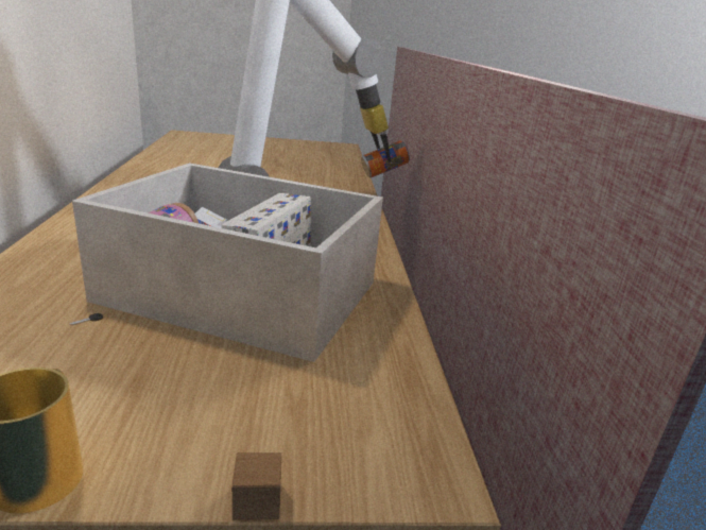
Could you tell me how far apart the cube located at (256, 485) and the mug located at (26, 446) really are? I need it in inches.
8.1 inches
Please estimate how far point (580, 514) lies from the can located at (380, 159). I need it in inches.
40.6 inches
how far away is the can located at (380, 159) from the camera in this shot
I need it in inches.
56.8 inches
8 inches — is the cube located at (256, 485) closer than that to the camera?
no
Estimate the distance from the camera to the mug located at (26, 446). I need it in inches.
18.4 inches
Estimate the distance from the camera to point (655, 499). I need it in inches.
60.3 inches
